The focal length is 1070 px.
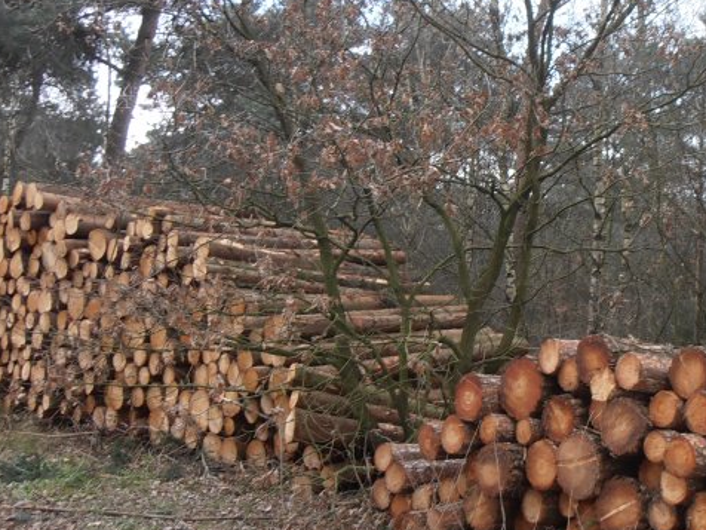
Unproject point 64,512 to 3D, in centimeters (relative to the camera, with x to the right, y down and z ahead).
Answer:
(-200, 174, 789)

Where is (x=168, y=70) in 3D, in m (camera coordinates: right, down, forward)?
(-1.53, -1.63, 9.20)

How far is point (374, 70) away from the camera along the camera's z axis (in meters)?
8.03

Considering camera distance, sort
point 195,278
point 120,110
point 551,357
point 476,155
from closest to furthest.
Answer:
point 551,357, point 476,155, point 195,278, point 120,110

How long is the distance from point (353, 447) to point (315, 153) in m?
2.25

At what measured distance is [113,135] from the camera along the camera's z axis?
1706 cm

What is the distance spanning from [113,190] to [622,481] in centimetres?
480

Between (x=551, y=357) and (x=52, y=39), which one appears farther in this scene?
(x=52, y=39)

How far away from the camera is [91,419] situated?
11055 mm

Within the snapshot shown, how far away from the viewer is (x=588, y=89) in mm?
8591

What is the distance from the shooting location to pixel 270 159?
748 centimetres

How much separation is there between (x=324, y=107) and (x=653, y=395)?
3303mm

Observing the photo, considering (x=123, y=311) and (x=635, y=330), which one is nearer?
(x=123, y=311)

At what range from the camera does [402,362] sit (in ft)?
25.7

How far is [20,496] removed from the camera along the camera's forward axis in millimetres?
8346

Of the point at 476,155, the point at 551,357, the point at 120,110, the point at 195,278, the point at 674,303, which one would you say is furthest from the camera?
the point at 120,110

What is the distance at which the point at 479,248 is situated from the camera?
8409mm

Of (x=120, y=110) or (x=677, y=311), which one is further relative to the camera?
(x=120, y=110)

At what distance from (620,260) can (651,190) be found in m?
2.47

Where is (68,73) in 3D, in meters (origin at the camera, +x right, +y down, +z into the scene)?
(-5.24, -3.59, 20.72)

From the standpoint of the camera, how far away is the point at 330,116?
7343mm

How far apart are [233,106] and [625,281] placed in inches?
205

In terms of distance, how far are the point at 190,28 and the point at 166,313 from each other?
2.41 metres
